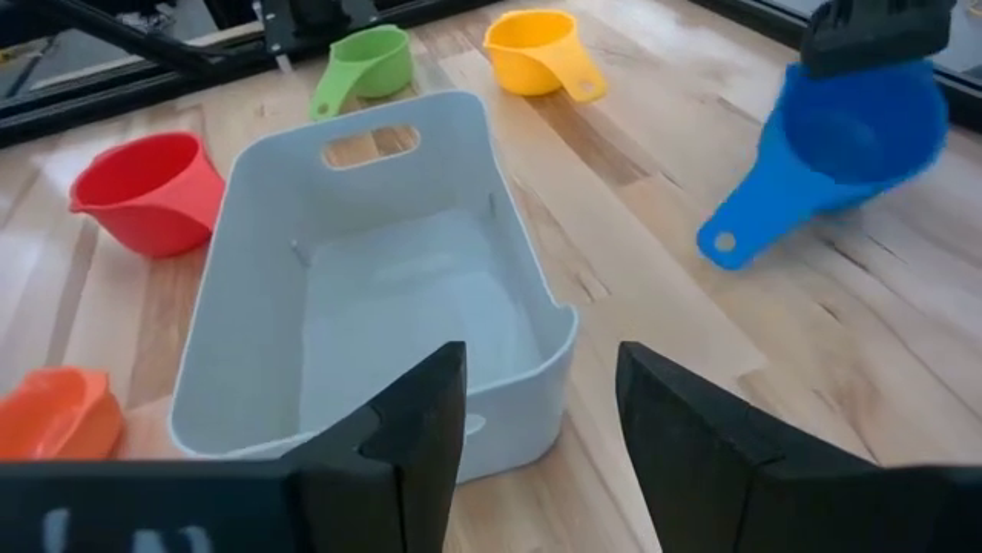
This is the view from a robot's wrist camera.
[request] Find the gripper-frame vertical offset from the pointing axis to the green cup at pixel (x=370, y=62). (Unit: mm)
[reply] The up/down offset of the green cup at pixel (x=370, y=62) from the tool axis, in the tool frame, is 84 mm up.
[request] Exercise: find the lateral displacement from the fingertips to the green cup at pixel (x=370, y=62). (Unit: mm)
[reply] Approximately 126 mm left.
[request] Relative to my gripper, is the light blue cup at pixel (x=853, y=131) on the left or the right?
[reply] Right, no doubt.
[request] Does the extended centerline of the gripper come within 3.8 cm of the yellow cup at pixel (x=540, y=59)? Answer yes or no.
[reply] No.
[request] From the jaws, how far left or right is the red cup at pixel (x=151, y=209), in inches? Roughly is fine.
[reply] I'd say 9 in left.
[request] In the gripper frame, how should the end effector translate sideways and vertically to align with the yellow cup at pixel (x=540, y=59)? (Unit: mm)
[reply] The alignment correction needed for the yellow cup at pixel (x=540, y=59) in the tool frame is 19 mm right and 82 mm up.
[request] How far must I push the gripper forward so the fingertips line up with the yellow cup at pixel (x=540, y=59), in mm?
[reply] Around 321 mm to go.
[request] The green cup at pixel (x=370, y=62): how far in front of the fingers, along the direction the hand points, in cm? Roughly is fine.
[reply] The green cup at pixel (x=370, y=62) is 37 cm ahead.
